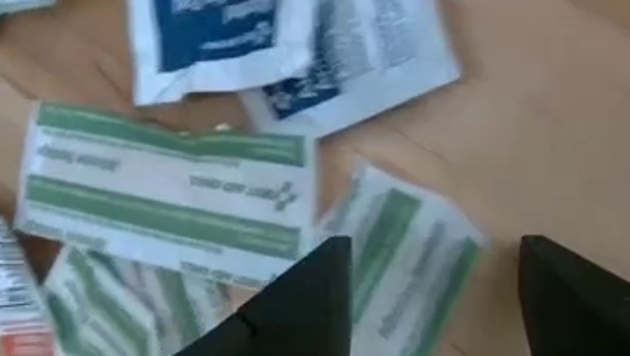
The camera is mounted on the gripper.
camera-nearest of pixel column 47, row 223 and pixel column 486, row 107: pixel column 486, row 107
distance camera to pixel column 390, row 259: 12.1 centimetres
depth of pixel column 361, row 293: 12.6 centimetres
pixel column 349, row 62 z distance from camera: 11.6 centimetres
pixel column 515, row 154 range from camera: 10.7 centimetres
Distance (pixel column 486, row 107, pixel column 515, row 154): 1.0 centimetres
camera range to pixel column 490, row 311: 11.4 centimetres
